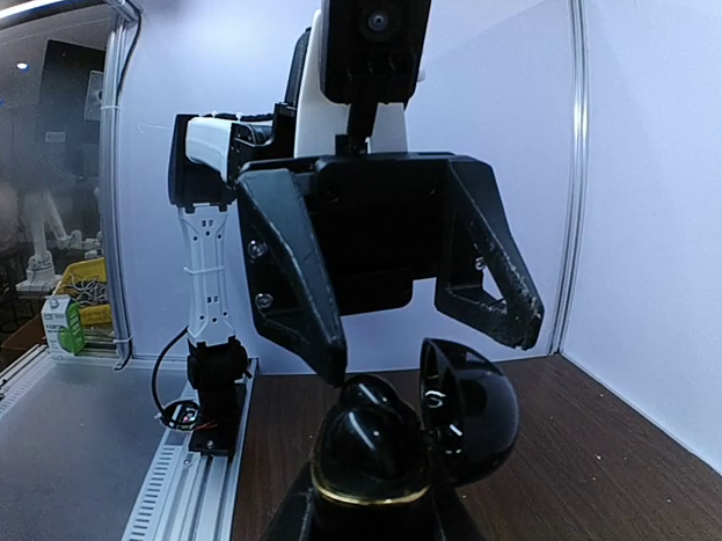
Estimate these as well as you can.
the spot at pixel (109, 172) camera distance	0.644 m.
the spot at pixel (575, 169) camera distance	0.804 m.
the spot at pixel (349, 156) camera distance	0.154 m.
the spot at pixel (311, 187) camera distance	0.152 m.
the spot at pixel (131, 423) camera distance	0.532 m.
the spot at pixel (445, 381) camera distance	0.086 m.
